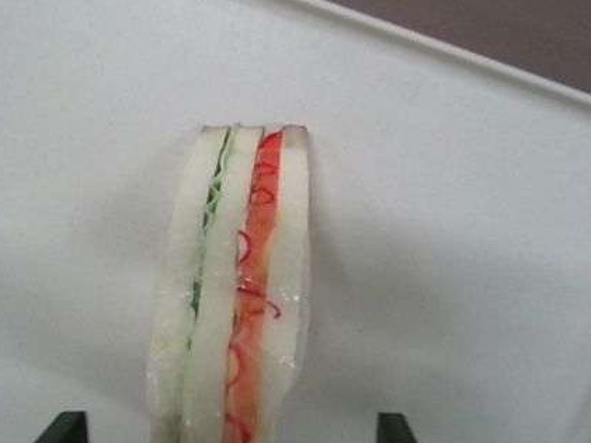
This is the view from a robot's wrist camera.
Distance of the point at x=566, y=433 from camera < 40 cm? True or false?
True
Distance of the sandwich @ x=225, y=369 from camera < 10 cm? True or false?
False
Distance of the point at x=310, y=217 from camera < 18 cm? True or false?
False
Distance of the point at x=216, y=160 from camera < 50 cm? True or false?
True
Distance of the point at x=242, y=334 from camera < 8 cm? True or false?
False
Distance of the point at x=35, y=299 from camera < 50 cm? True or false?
True
